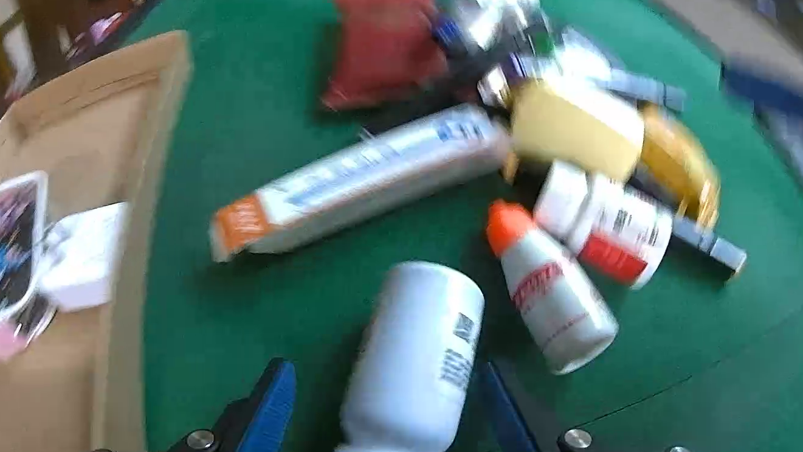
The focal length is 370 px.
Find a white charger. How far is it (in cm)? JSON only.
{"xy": [86, 253], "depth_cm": 12.3}
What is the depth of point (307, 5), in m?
0.308
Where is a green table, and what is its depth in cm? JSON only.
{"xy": [268, 58], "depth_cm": 24.9}
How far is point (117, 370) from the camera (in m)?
0.104
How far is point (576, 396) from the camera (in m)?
0.128
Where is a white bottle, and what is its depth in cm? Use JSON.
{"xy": [414, 379], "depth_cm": 9.6}
